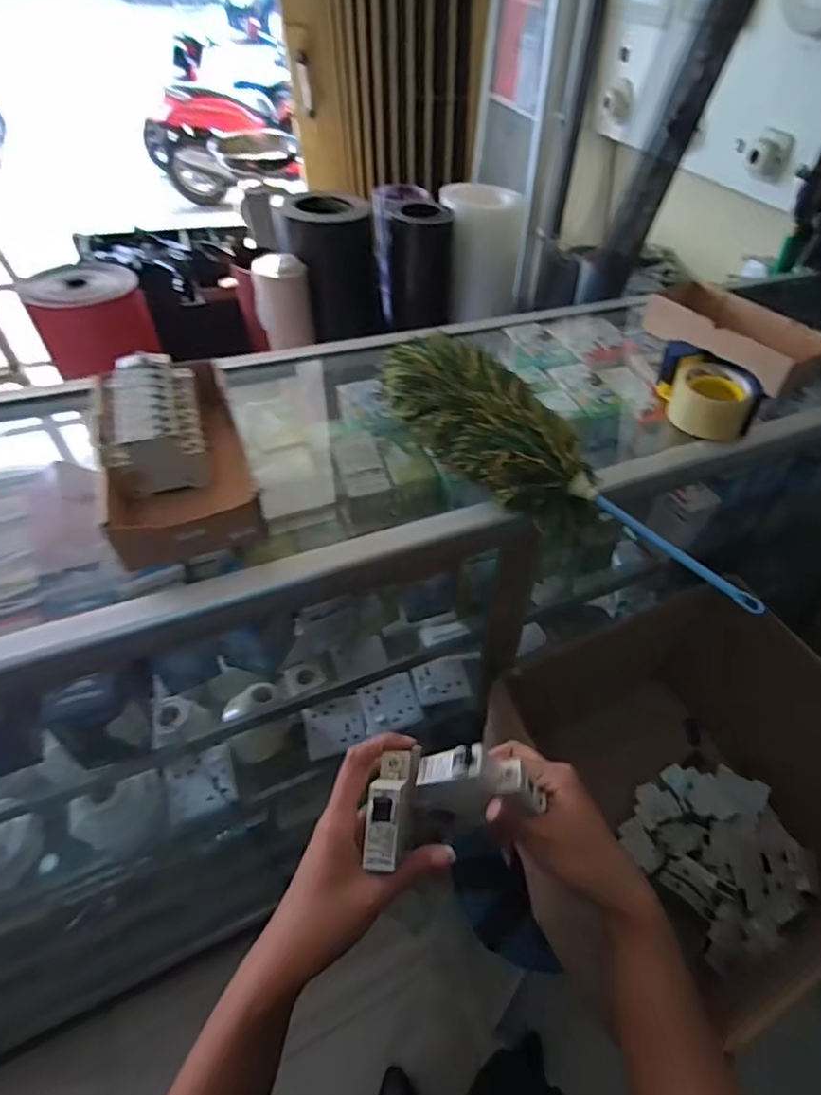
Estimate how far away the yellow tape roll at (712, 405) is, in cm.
69.1
